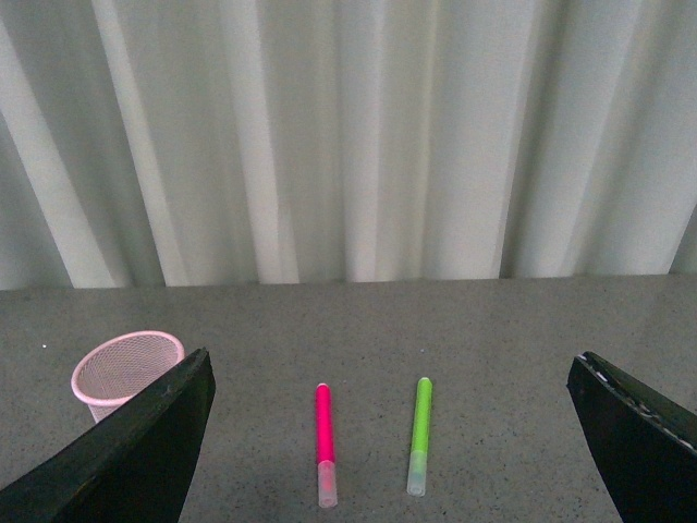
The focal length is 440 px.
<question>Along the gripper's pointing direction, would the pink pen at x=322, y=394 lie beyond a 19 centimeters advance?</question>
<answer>Yes.</answer>
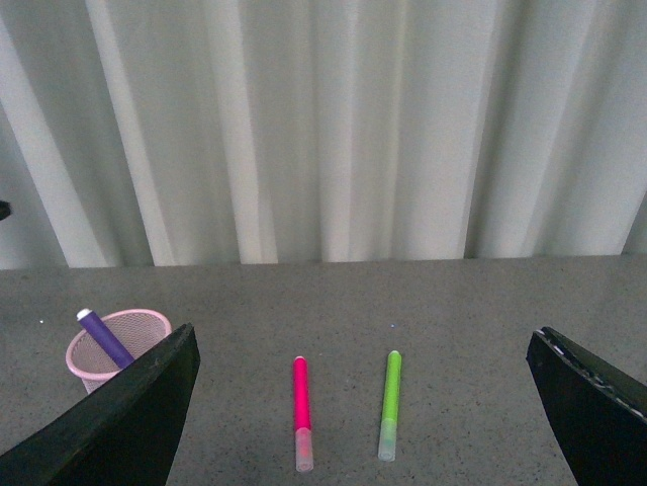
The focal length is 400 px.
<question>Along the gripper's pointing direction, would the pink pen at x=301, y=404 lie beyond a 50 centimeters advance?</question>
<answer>No.</answer>
